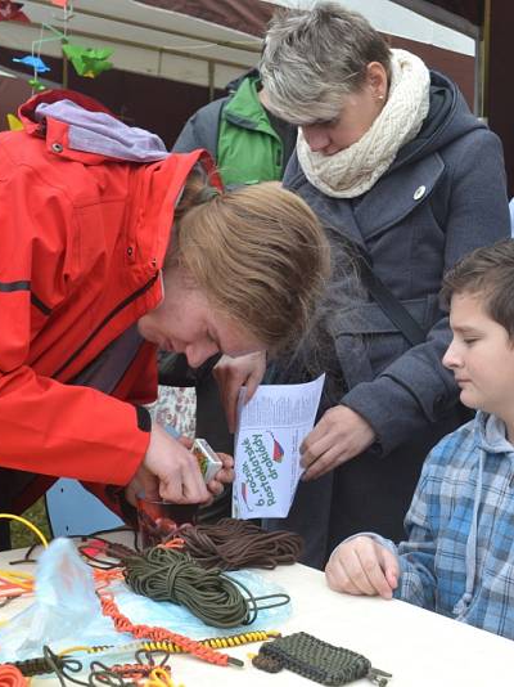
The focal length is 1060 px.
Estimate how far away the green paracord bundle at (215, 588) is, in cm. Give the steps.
Endpoints: (122, 559), (258, 616)
Real size ≈ 19.8 cm
Apparent size = sqrt((258 - 122)^2 + (616 - 559)^2) = 147 px
Distance = focal length * real size / apparent size = 1060 * 19.8 / 147 = 142.8 cm
